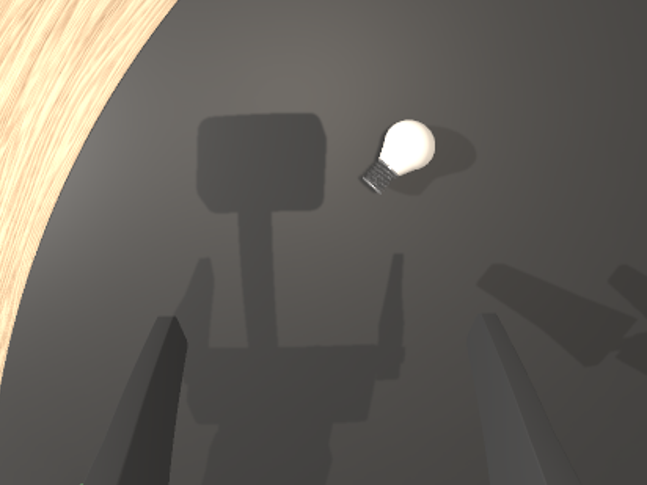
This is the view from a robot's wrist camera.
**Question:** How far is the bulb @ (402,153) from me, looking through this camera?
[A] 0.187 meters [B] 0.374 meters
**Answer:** A

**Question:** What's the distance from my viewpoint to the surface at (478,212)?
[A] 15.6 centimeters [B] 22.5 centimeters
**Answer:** B

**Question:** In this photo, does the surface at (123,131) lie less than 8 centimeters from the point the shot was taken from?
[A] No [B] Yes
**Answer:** A

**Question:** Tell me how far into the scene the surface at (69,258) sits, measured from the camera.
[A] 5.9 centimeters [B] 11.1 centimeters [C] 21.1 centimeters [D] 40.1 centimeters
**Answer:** C

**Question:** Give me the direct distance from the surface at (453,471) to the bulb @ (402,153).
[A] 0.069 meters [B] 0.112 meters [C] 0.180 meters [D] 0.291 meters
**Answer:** D

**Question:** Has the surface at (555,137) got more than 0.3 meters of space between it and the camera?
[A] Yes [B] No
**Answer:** B

